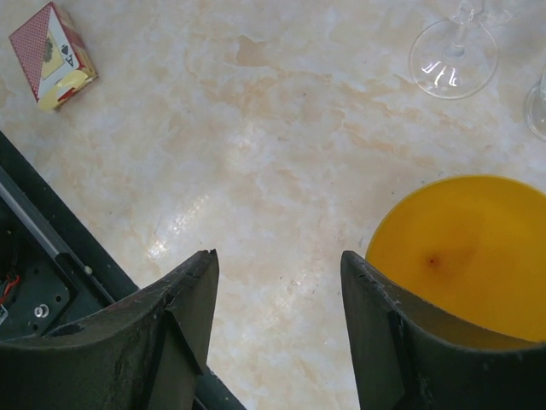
The surface at [240, 274] appears at a camera distance of 33.7 centimeters.
The surface at [8, 216] appears at a camera distance of 40.5 centimeters.
The surface at [291, 57] appears at a camera distance of 33.9 centimeters.
The surface at [373, 57] appears at a camera distance of 31.8 centimeters.
